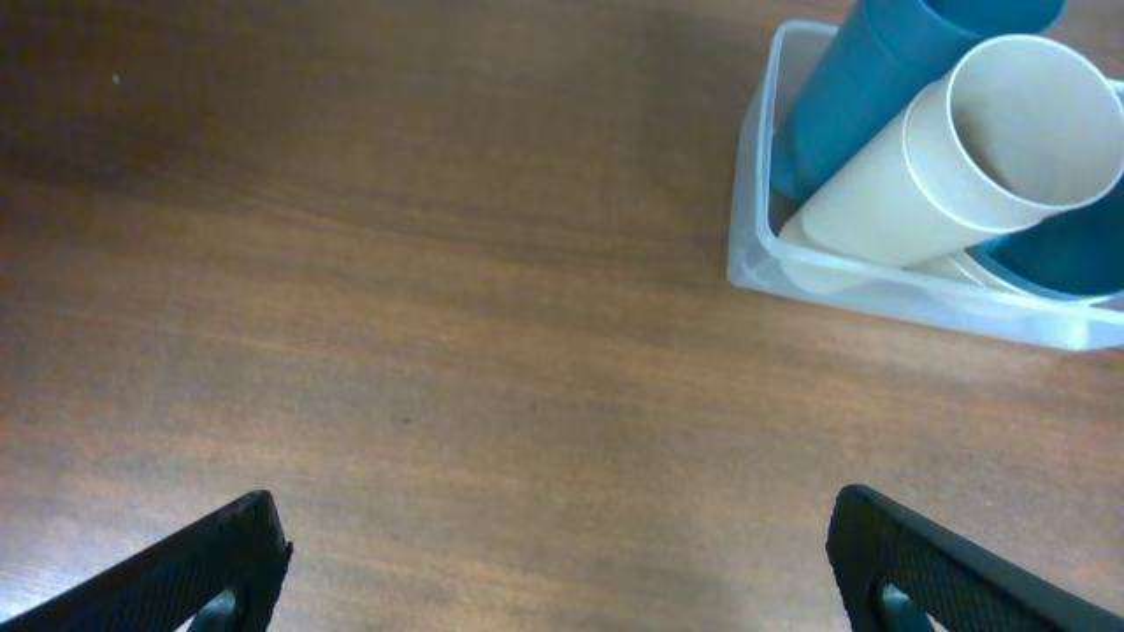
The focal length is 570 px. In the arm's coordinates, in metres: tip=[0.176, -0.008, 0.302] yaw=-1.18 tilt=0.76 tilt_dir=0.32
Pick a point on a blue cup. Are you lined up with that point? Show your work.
Blue cup: at (903, 41)
Where the gripper would land if lowered vertically: (531, 500)
Error right in the image ≈ 0.190 m
Error up in the image ≈ 0.234 m
Image right, in the arm's axes = (cos(yaw), sin(yaw)) = (cos(-1.18), sin(-1.18)) = (0.381, -0.925)
Image up, in the arm's axes = (-sin(yaw), cos(yaw)) = (0.925, 0.381)
Move = error right × image right + error up × image up = 0.190 × (0.381, -0.925) + 0.234 × (0.925, 0.381) = (0.289, -0.087) m
Target = tip + move = (0.176, -0.008) + (0.289, -0.087) = (0.465, -0.095) m
Length of the move = √(0.289² + (-0.087)²) = 0.302 m
Lined up (within 0.02 m)? 0.302 ≥ 0.02, so no
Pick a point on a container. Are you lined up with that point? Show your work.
Container: at (903, 295)
Where the gripper would land if lowered vertically: (531, 500)
Error right in the image ≈ 0.250 m
Error up in the image ≈ 0.135 m
Image right, in the arm's axes = (cos(yaw), sin(yaw)) = (cos(-1.18), sin(-1.18)) = (0.381, -0.925)
Image up, in the arm's axes = (-sin(yaw), cos(yaw)) = (0.925, 0.381)
Move = error right × image right + error up × image up = 0.250 × (0.381, -0.925) + 0.135 × (0.925, 0.381) = (0.220, -0.180) m
Target = tip + move = (0.176, -0.008) + (0.220, -0.180) = (0.396, -0.188) m
Length of the move = √(0.220² + (-0.180)²) = 0.284 m
Lined up (within 0.02 m)? 0.284 ≥ 0.02, so no
